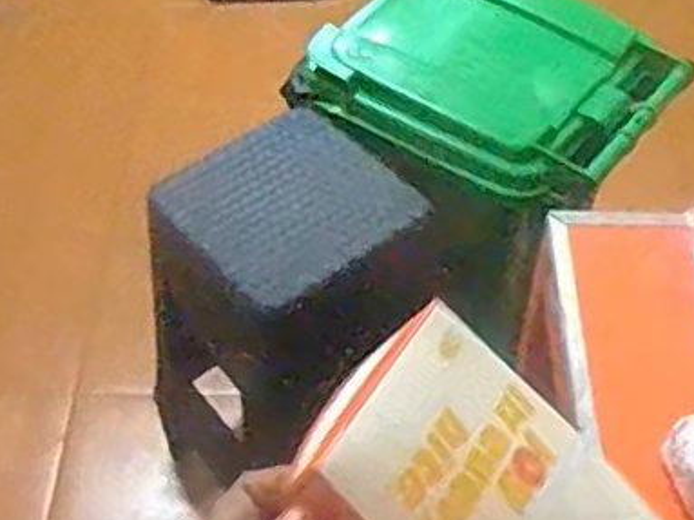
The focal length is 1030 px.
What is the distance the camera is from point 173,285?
133.5cm

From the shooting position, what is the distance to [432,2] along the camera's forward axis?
152.9 cm

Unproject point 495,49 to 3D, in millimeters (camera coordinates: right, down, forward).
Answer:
(210, -298, 1475)

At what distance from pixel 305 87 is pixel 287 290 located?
0.33 metres

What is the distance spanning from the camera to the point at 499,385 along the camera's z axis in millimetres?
429

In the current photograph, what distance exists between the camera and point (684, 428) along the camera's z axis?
0.82 meters

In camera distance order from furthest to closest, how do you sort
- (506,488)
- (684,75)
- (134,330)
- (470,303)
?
(134,330), (684,75), (470,303), (506,488)

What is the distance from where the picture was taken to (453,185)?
52.13 inches

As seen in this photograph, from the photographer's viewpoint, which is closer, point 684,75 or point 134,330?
point 684,75

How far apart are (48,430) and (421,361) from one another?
4.985 feet

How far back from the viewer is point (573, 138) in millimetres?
1370

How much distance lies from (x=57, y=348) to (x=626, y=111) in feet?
3.55

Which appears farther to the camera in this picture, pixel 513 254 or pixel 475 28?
pixel 475 28

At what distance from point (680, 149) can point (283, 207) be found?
1237 millimetres

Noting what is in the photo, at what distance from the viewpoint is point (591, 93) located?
1415 millimetres

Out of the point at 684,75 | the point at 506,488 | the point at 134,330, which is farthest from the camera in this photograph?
the point at 134,330

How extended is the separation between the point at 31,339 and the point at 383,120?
2.769 ft

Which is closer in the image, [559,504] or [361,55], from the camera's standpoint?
[559,504]

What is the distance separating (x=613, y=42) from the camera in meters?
1.47

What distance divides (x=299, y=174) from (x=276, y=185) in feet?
0.11

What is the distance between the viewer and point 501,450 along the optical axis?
40.9 cm

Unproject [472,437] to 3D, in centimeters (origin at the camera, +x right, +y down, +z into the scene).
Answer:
(4.9, 7.0, 40.5)

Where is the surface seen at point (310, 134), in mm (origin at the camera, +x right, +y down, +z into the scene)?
(-48, -163, 1350)
